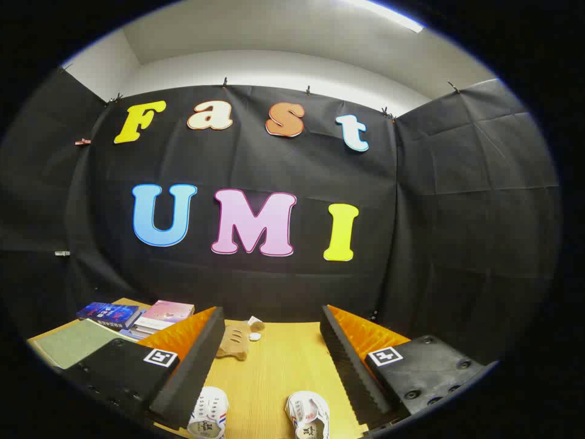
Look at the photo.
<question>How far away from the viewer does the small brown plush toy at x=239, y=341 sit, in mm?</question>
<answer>Approx. 478 millimetres.</answer>
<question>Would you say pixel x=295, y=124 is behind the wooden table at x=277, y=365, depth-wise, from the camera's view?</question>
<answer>Yes.</answer>
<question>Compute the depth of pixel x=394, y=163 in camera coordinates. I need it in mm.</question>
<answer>Approx. 1037 millimetres.</answer>
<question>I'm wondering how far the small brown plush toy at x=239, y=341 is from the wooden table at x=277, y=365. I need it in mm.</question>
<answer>Approx. 143 millimetres.</answer>
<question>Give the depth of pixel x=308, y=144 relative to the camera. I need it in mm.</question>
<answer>Approx. 906 millimetres.</answer>
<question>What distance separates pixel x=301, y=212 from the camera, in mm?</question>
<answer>Approx. 875 millimetres.</answer>
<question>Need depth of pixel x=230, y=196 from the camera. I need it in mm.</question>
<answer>Approx. 804 millimetres.</answer>
